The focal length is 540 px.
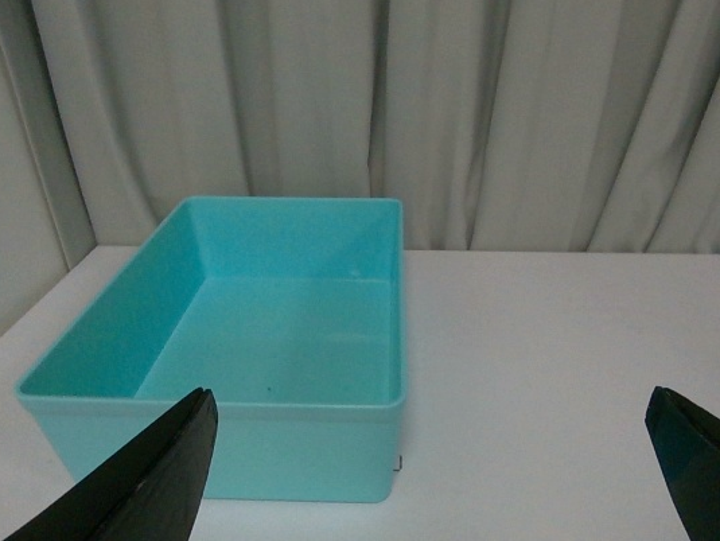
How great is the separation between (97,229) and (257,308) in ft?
0.783

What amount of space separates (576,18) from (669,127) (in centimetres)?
15.9

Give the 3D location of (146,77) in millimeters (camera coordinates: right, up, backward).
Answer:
(-225, 203, -573)

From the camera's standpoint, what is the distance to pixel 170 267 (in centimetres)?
54.8

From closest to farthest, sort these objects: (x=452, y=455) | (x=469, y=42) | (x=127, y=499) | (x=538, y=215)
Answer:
(x=127, y=499) → (x=452, y=455) → (x=469, y=42) → (x=538, y=215)

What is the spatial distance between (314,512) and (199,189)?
1.278 feet

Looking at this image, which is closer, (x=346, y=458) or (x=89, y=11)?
(x=346, y=458)

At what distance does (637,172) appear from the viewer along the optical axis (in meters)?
0.594

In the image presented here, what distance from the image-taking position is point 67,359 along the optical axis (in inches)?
14.89

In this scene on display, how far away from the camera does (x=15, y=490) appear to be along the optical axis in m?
0.385

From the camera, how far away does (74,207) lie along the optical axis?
2.145ft

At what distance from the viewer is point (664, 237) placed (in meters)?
0.635

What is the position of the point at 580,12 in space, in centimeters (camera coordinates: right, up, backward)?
(21.2, 24.8, -51.1)

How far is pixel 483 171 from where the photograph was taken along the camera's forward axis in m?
0.602

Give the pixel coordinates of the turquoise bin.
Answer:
(216,466)

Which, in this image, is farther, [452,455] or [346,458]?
[452,455]

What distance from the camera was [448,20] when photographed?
51.8 cm

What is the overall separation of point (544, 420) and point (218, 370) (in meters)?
0.288
